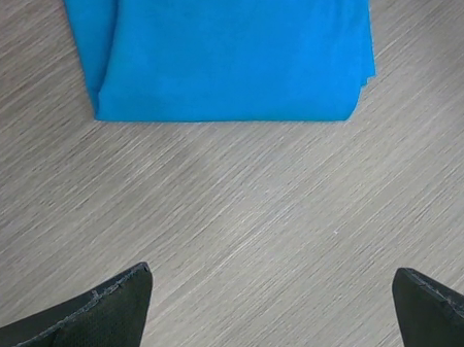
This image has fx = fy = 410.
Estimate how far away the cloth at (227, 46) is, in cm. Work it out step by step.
True span ≈ 23.5 cm
Edges: (77, 46), (371, 46)
Apparent span = 371 - 77 = 294 px
Distance = focal length · true span / apparent span = 410 · 23.5 / 294 = 32.8 cm
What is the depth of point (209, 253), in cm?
35.4
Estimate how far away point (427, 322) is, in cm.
11.7
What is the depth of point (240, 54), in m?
0.31
